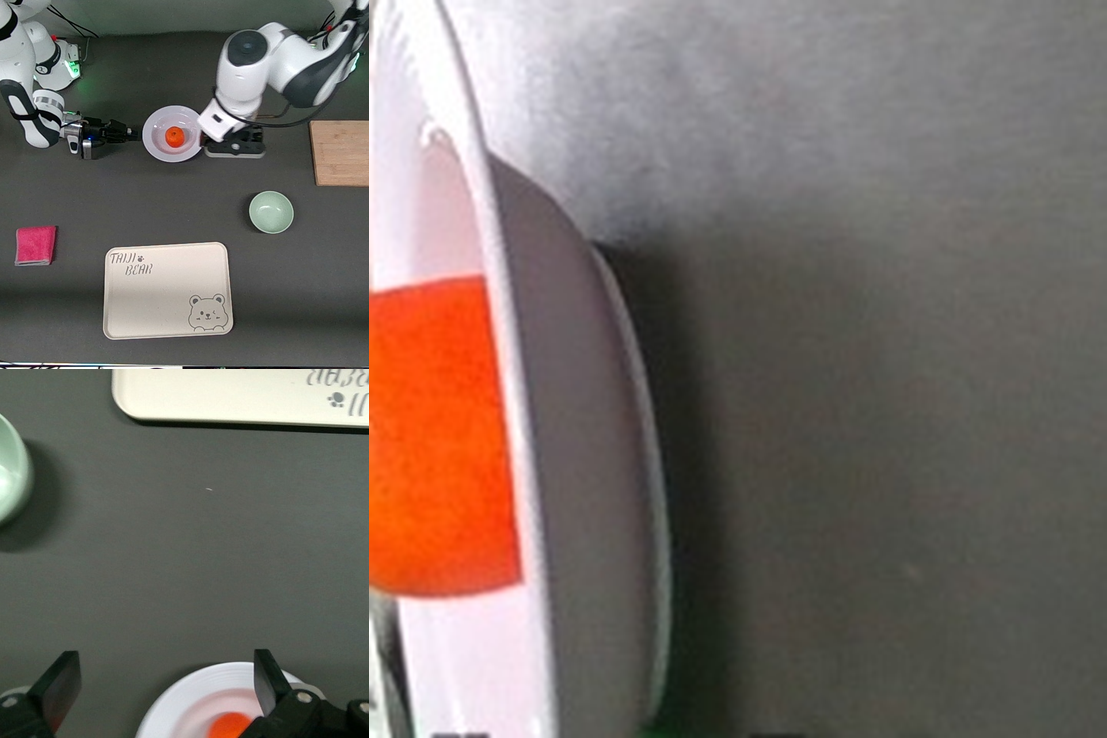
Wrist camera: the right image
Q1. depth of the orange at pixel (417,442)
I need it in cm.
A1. About 26.8 centimetres.

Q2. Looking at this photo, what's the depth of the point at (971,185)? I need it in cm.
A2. About 15.0 centimetres.

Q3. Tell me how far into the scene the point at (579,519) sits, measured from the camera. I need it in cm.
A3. About 23.0 centimetres.

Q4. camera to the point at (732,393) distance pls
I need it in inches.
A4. About 8.9 inches.

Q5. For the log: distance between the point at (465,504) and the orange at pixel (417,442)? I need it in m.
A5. About 0.014 metres.

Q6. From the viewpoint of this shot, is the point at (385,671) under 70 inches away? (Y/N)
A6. Y.

